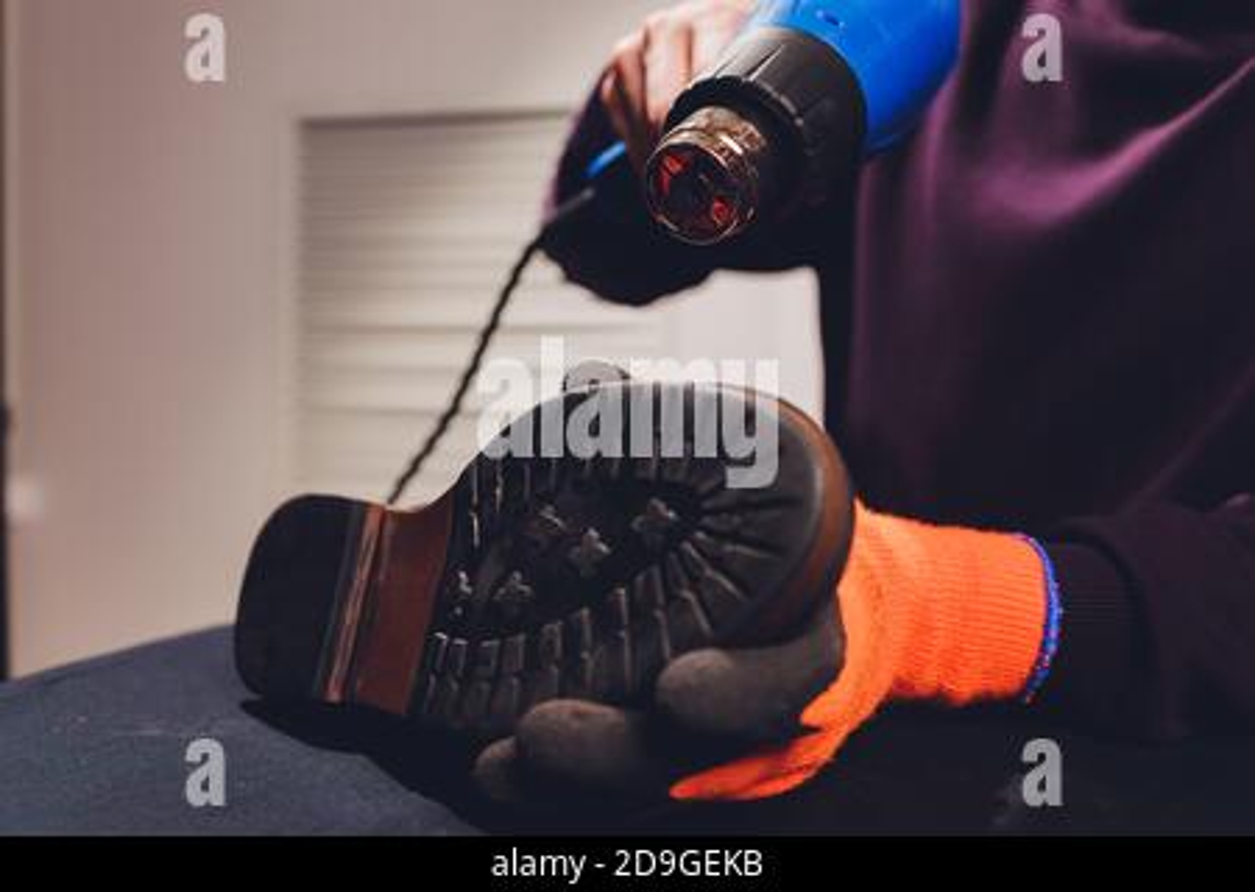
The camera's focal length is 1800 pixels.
Can I get the width of the brown leather boot? Tell me briefly.

99 millimetres or so.

Please estimate the real-world length of the orange glove at column 812, row 675, taking its longest visible dimension. Tell me briefly.

Somewhere around 225 millimetres.

distance the orange glove at column 812, row 675 and the brown leather boot at column 548, row 567
Tell me briefly.

Approximately 102 millimetres.

